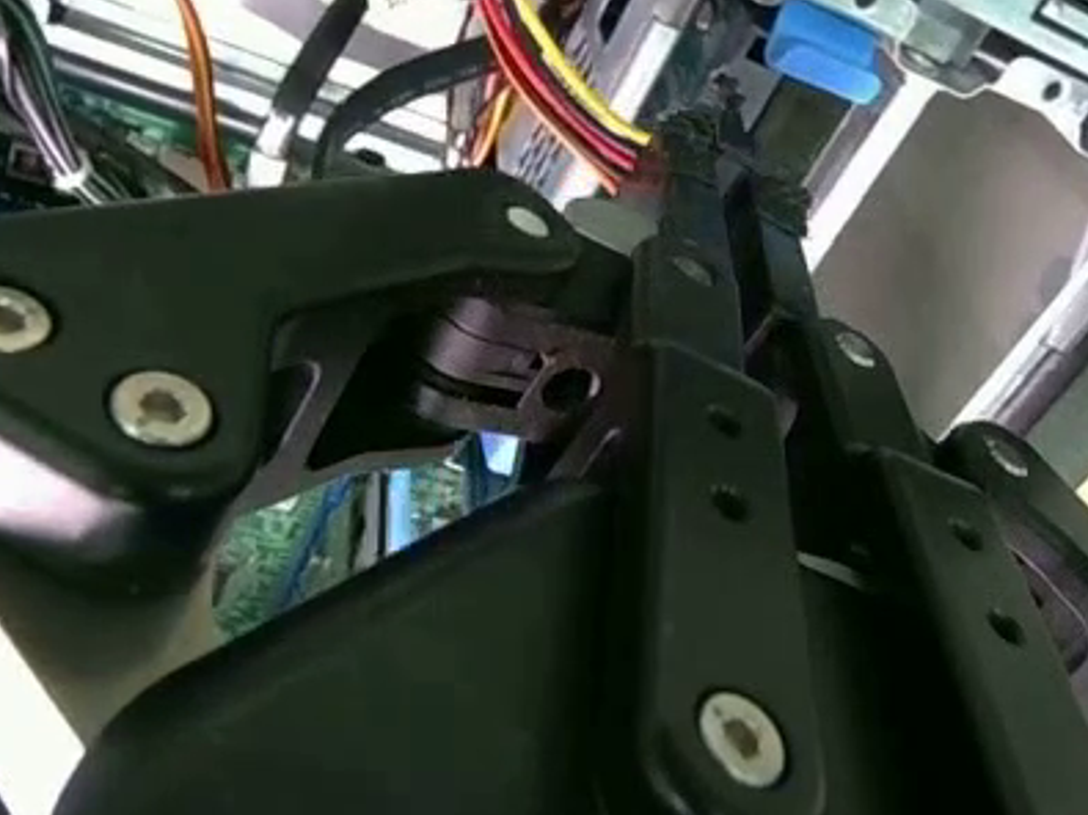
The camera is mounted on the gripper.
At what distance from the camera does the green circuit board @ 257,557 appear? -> About 403 millimeters.
